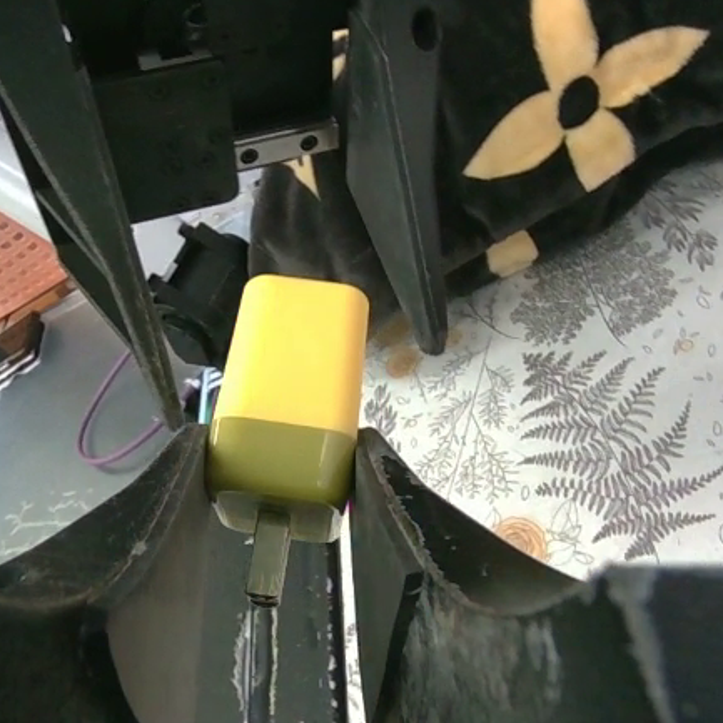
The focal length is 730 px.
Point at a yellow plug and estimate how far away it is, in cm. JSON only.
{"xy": [291, 393], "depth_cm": 13.2}
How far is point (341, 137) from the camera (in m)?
0.240
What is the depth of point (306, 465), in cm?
12.7
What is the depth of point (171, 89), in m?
0.197
